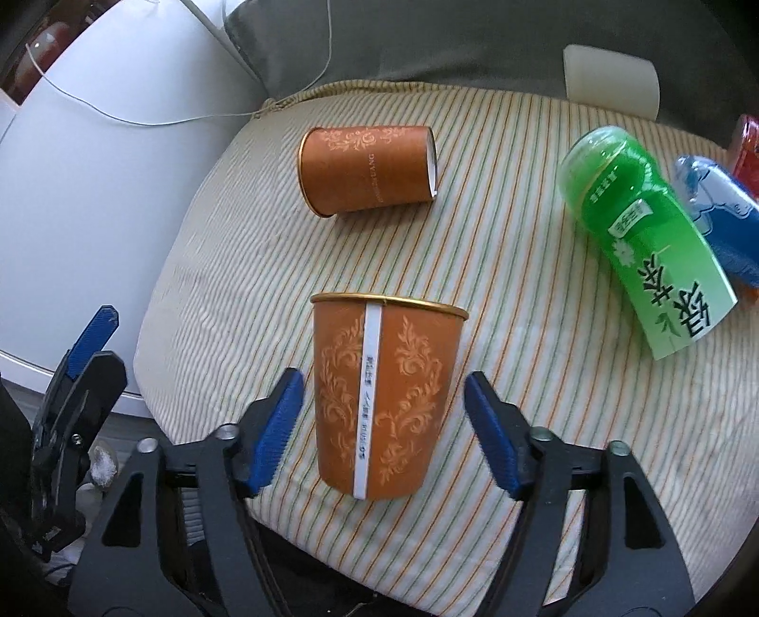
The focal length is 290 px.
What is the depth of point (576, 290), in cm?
14.5
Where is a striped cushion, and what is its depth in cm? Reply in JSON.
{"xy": [554, 332], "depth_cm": 14.2}
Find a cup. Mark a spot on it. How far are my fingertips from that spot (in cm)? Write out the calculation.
Where the fingertips would meet: at (383, 380), depth ≈ 12.9 cm
Cup: at (383, 352), depth ≈ 9.4 cm
Ahead = object depth − fingertip depth = 9.4 − 12.9 = -3.5 cm
Right of the fingertips ≈ 0.0 cm
Down from the fingertips ≈ -1.9 cm
Straight-line distance = √(ahead² + right² + down²) = √((-3.5)² + 0.0² + (-1.9)²) = 4.0 cm
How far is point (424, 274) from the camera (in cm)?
18.7
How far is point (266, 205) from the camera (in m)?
0.281
